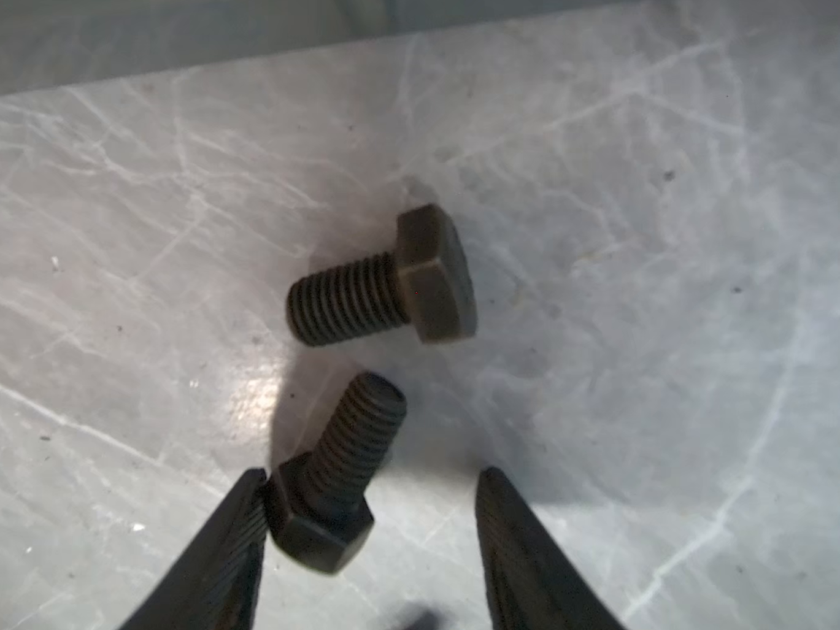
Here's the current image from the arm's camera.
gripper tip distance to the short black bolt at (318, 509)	1.6 cm
